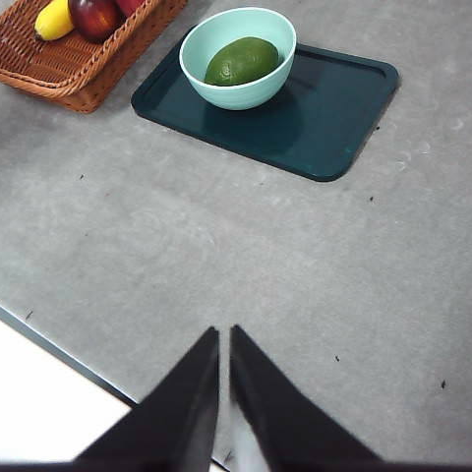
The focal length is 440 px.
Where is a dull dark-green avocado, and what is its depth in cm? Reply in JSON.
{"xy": [241, 61], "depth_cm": 44.5}
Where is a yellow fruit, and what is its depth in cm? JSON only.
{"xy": [54, 19], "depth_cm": 55.9}
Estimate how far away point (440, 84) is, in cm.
45.4
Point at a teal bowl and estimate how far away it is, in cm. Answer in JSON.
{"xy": [224, 87], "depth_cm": 42.3}
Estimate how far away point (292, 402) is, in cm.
8.2
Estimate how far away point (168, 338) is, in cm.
36.9
